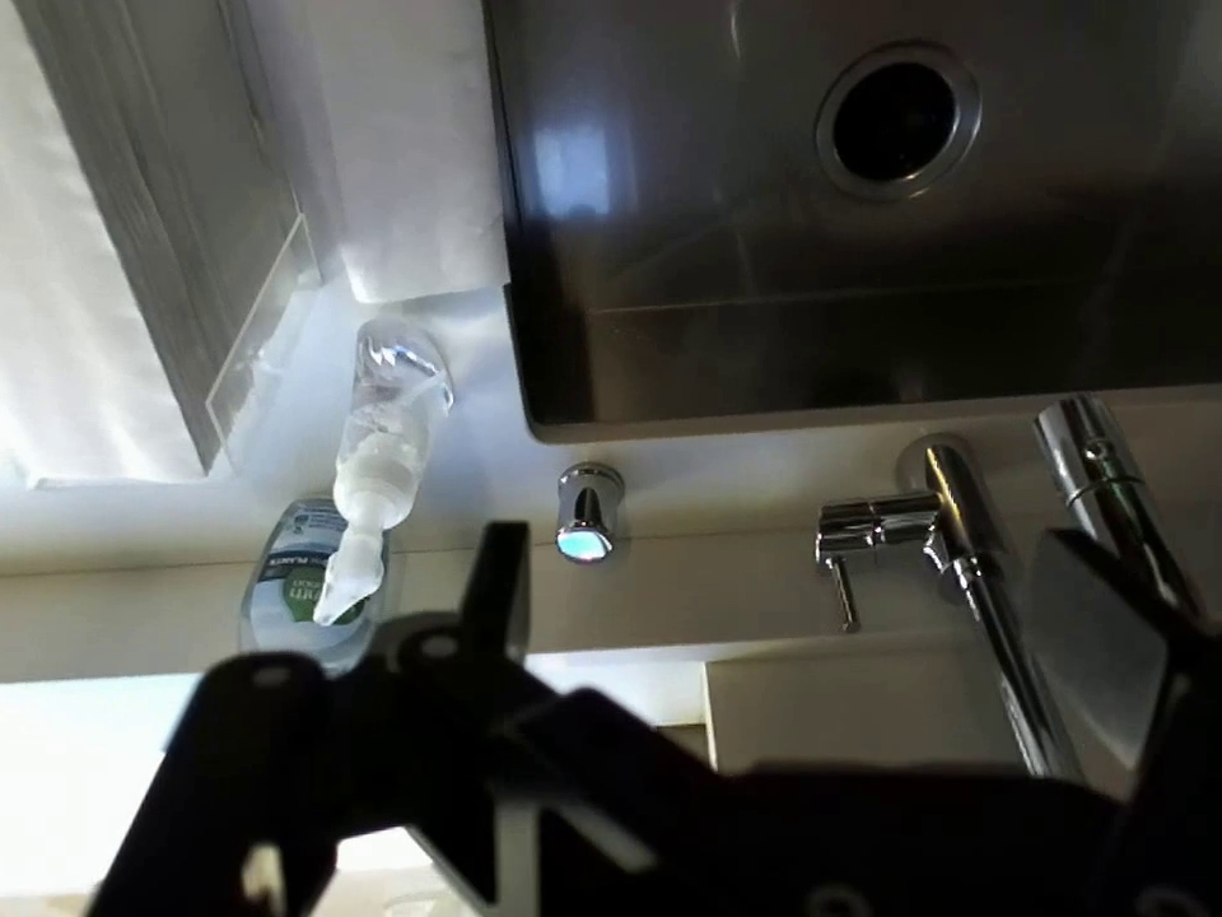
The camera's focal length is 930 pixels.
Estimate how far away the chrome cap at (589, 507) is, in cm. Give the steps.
Real size: about 7.1 cm
Edges: (587, 563), (592, 463)
Size in pixels = sqrt((592 - 587)^2 + (563 - 463)^2) = 100 px
Depth = focal length * real size / size in pixels = 930 * 7.1 / 100 = 66.0 cm
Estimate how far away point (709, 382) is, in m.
0.72
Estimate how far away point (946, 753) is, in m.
0.59
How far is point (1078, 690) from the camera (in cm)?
14.5
